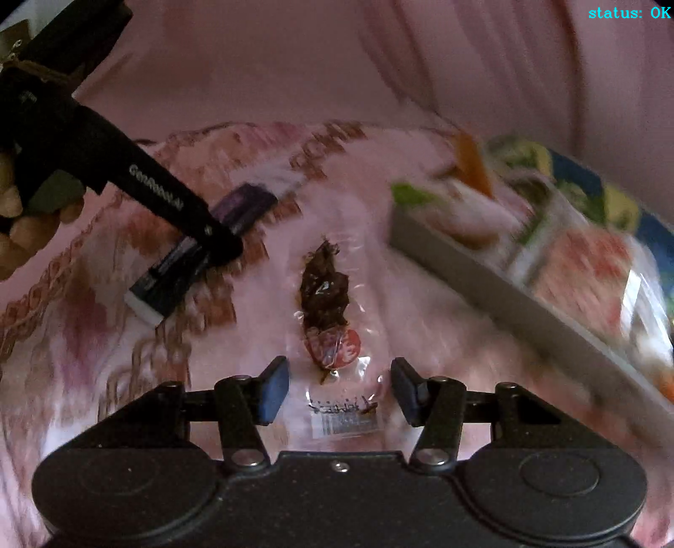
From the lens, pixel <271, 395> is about 10 centimetres away.
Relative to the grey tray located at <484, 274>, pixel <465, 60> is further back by 14 centimetres.
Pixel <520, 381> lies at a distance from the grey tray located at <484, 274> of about 6 centimetres.
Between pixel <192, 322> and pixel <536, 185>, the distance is 29 centimetres.
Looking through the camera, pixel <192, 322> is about 18 centimetres away.
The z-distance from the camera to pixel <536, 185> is 23 centimetres.
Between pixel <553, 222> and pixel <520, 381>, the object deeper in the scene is pixel <553, 222>.
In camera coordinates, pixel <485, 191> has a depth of 18 centimetres.
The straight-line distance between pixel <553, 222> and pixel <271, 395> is 21 centimetres.
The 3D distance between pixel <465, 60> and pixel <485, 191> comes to 27 centimetres.
